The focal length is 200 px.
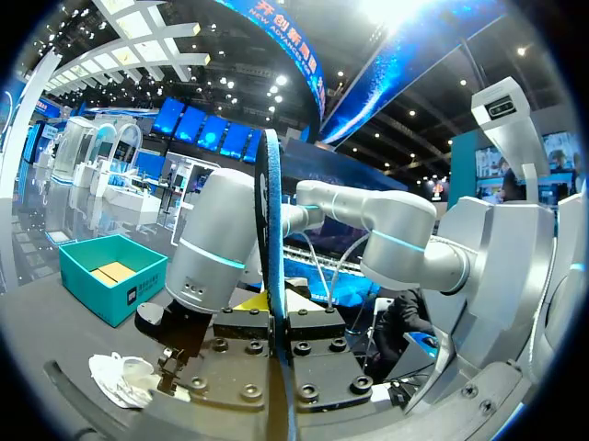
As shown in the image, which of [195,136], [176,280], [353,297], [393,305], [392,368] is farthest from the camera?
[195,136]

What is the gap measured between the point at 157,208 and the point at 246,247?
5909 millimetres

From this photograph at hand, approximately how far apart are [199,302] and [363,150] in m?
7.595

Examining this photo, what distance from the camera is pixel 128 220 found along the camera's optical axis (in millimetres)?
3456

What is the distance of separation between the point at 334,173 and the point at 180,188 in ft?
16.825

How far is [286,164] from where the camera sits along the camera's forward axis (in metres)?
2.309

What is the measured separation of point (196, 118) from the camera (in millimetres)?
5659

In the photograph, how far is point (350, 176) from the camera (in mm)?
2395

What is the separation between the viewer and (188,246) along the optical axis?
0.698 ft

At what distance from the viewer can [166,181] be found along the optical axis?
5265 mm

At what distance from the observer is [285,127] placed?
6330 mm

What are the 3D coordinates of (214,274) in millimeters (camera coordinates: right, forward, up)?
(-86, 213, -64)

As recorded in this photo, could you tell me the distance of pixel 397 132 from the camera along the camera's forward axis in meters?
4.977

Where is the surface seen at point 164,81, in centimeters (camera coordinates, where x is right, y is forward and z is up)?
(-422.5, 435.1, 474.0)

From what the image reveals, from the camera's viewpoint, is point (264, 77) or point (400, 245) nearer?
point (400, 245)

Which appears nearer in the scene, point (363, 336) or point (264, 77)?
point (363, 336)

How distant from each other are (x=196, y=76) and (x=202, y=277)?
6754 mm

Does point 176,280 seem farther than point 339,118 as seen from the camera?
No

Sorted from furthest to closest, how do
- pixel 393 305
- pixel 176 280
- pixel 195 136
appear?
pixel 195 136 → pixel 393 305 → pixel 176 280

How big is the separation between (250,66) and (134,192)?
458.0cm

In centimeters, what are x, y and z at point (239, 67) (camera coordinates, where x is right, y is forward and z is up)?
(-129.1, 392.1, 408.4)

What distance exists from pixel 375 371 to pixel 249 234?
168.7 centimetres

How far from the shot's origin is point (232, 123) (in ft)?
19.747
